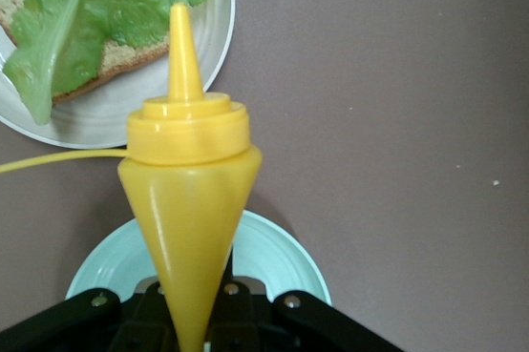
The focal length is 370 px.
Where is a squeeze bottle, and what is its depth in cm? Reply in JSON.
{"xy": [189, 169], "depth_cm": 10.3}
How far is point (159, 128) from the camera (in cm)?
10.5
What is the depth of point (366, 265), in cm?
30.0
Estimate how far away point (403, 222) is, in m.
0.30
